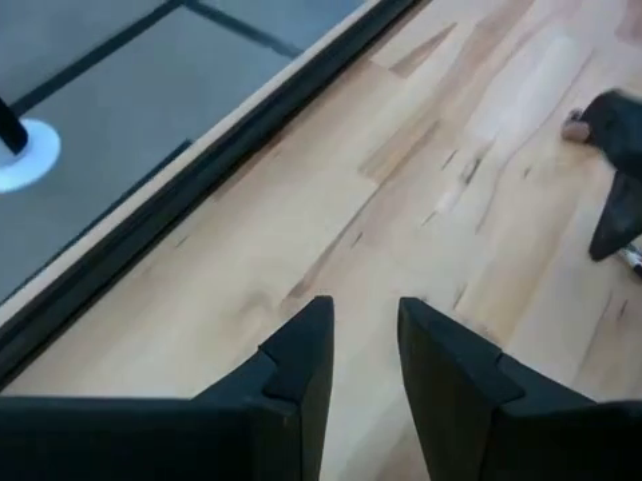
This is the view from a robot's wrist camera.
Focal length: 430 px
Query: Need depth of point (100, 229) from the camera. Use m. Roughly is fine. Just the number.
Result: 0.29
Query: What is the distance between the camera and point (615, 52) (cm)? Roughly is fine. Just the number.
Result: 42
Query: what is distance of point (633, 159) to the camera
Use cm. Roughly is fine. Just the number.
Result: 20
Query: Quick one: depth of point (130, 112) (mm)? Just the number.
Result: 1517
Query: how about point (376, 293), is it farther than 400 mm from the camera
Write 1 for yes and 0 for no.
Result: 0
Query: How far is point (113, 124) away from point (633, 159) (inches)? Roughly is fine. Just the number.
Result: 62
